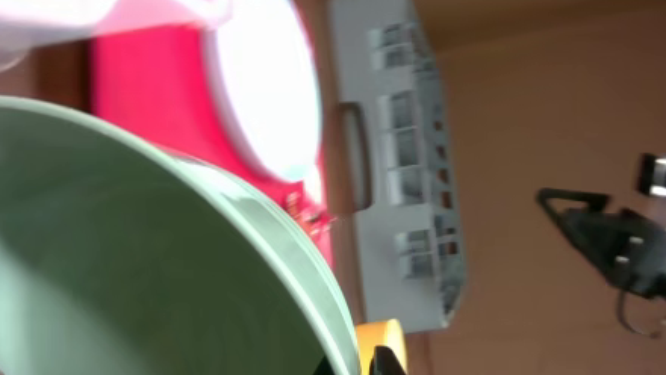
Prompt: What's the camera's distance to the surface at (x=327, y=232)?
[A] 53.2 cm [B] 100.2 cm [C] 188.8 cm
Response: A

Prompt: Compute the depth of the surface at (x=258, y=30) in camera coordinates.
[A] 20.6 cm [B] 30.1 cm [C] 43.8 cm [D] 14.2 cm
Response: C

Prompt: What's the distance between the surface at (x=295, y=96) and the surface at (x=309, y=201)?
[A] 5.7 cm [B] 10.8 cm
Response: B

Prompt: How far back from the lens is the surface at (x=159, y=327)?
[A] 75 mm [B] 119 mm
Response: B

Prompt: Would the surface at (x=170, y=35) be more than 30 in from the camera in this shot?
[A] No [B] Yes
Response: A

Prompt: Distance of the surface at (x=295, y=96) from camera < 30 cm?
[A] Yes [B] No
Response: B

